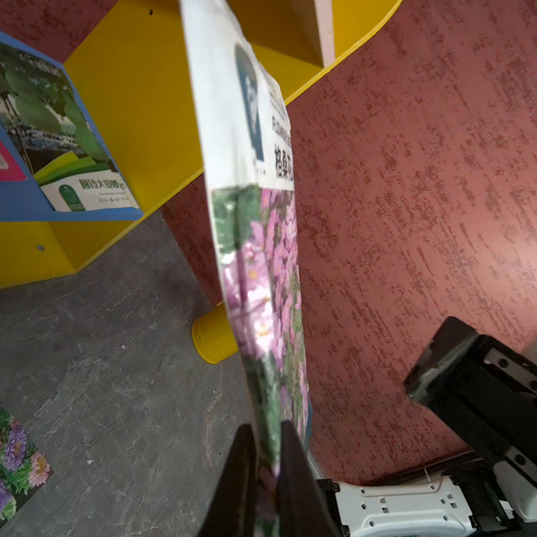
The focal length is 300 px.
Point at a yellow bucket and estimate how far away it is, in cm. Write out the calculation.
Position in the image: (214, 340)
Edge pixels: (205, 314), (220, 361)
Span in the image = sqrt((220 - 205)**2 + (361 - 314)**2) = 49 px
Physical span ~ 8.8 cm
Distance from the camera = focal length * physical span / span in the image = 300 * 8.8 / 49 = 53.9 cm
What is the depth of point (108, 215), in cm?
31.5
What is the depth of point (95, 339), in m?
0.393
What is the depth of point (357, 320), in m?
0.678
